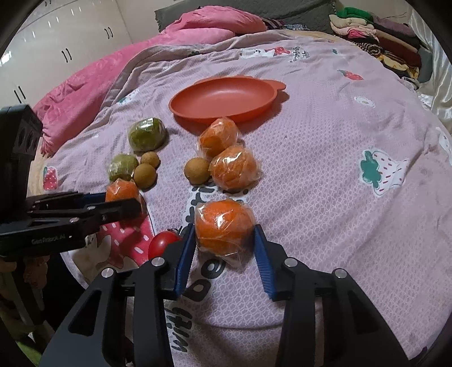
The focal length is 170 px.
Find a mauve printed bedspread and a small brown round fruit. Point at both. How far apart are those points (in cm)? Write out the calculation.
Mauve printed bedspread: at (353, 190), depth ≈ 11.0 cm
Small brown round fruit: at (197, 172), depth ≈ 15.6 cm
Difference in the image plane ≈ 12.9 cm
Depth difference = 15.6 - 11.0 = 4.6 cm
Distance = sqrt(difference in the image plane^2 + depth difference^2) = sqrt(12.9^2 + 4.6^2) = 13.7 cm
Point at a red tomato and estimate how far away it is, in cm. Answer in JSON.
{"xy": [157, 245], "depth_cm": 11.5}
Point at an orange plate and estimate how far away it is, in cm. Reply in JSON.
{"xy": [240, 98], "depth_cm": 22.9}
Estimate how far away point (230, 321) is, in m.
0.082
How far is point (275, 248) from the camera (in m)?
0.089
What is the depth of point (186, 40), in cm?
44.5
